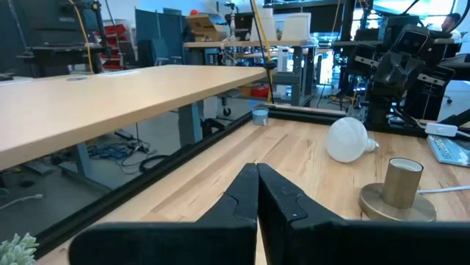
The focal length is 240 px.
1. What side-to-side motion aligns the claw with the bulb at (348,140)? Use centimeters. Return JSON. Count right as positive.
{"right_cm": 21.7}
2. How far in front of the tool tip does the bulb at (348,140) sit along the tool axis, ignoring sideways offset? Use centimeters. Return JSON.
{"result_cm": 35.8}
